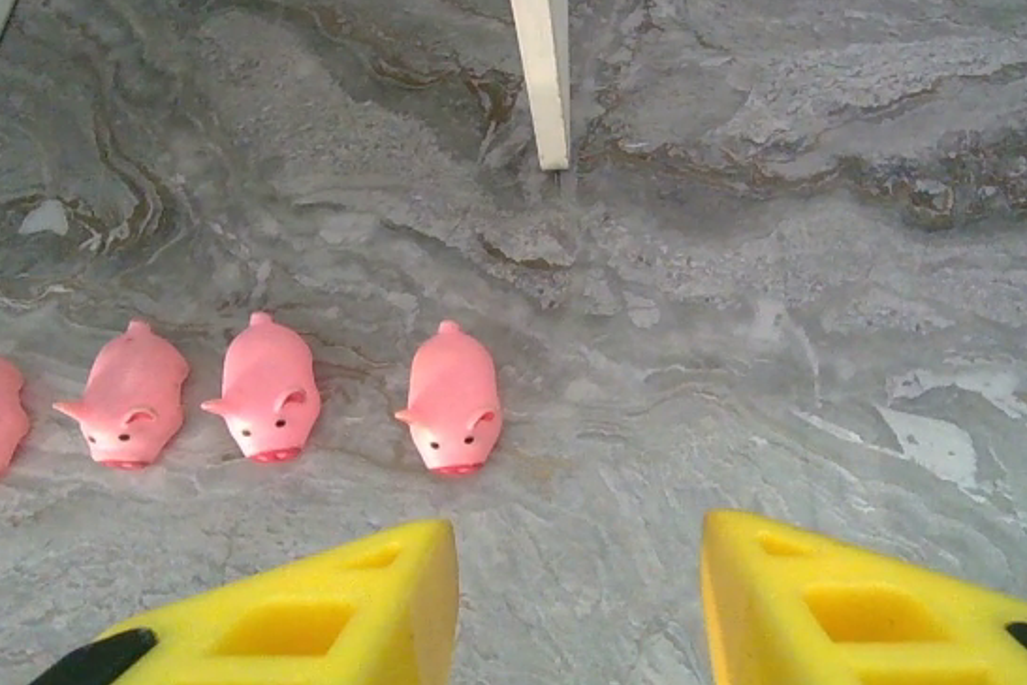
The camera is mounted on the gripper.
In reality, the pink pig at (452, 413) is 32 mm wide.
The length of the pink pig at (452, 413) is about 45 mm.
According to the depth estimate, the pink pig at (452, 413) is 237 mm from the camera.
